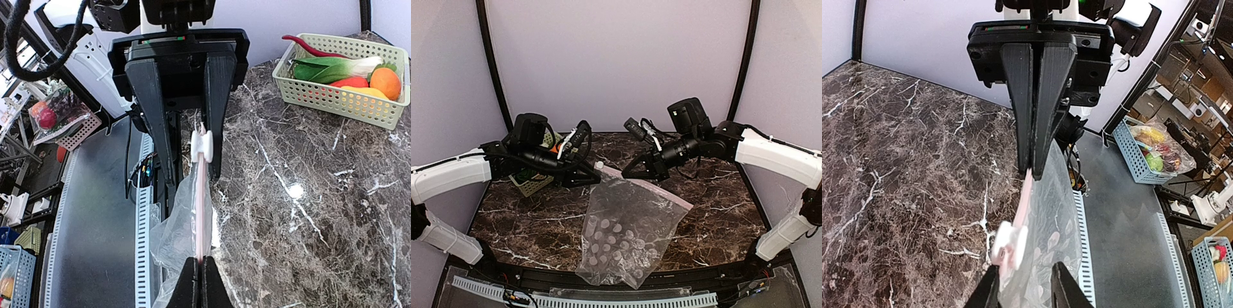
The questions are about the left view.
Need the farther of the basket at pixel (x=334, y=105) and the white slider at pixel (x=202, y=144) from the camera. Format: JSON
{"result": "basket"}
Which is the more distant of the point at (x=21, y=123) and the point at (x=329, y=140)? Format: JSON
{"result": "point at (x=21, y=123)"}
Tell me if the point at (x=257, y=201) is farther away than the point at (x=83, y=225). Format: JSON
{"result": false}
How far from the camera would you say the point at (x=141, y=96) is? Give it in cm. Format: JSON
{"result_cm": 12.5}
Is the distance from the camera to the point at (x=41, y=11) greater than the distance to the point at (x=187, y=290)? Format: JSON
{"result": true}
